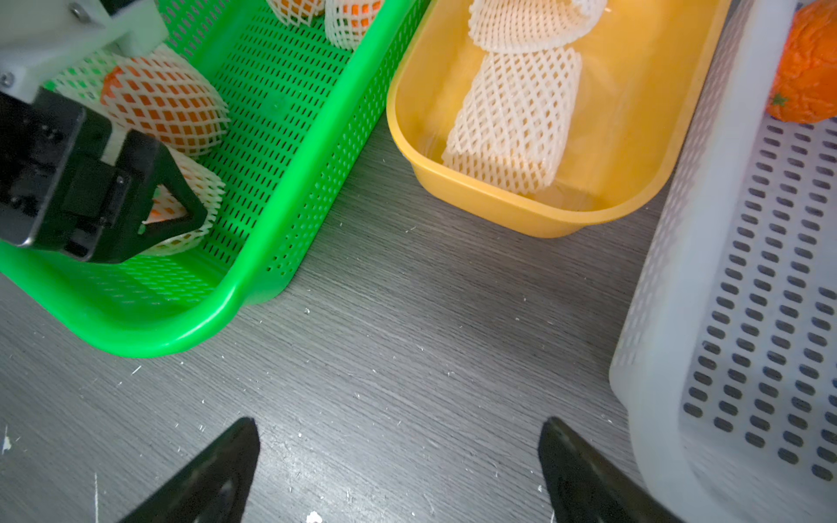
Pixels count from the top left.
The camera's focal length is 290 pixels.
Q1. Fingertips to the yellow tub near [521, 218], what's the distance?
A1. Roughly 13.0 centimeters.

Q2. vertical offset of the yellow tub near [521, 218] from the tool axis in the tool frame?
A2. 3.3 centimeters up.

